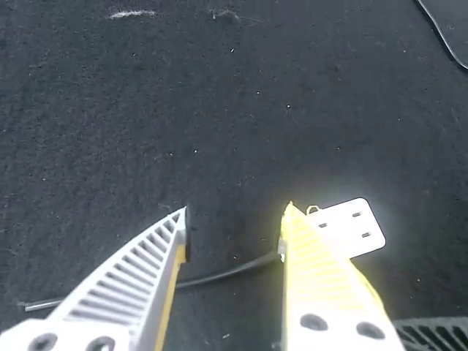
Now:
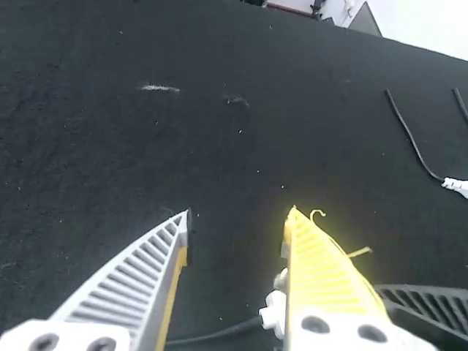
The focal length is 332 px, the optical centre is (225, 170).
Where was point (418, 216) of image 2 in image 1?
[448, 116]
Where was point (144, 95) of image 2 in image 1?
[114, 25]
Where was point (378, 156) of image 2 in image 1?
[397, 54]
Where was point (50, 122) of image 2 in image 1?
[13, 72]
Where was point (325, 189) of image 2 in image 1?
[338, 101]
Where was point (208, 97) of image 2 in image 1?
[189, 15]
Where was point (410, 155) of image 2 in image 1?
[434, 48]
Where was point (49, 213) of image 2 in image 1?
[30, 173]
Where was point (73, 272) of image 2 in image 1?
[67, 231]
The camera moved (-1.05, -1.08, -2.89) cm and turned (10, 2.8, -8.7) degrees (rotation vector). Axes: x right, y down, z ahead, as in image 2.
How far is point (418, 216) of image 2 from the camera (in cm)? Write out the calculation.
In image 1: (448, 116)
Lens distortion: small
Without the rotation = (448, 116) rotated by (-10, -2.8, 8.7) degrees = (425, 207)
Shift in y = 207 - 216 = -9 px, too small to triangulate
Estimated depth ≈ 28.8 cm
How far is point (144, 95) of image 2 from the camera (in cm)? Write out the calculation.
In image 1: (114, 25)
Lens distortion: small
Without the rotation = (114, 25) rotated by (-10, -2.8, 8.7) degrees = (121, 73)
Shift in x = 121 - 144 = -23 px
Pixels from centre = 121 - 225 = -104 px
Depth = (focal length × move right - pixels from centre × move ahead) / shift = (332 × (-1.05) - (-104) × (-2.89)) / (-23) = (-348.6 - 300.56) / (-23) = -649.16 / (-23) = 28.2 cm
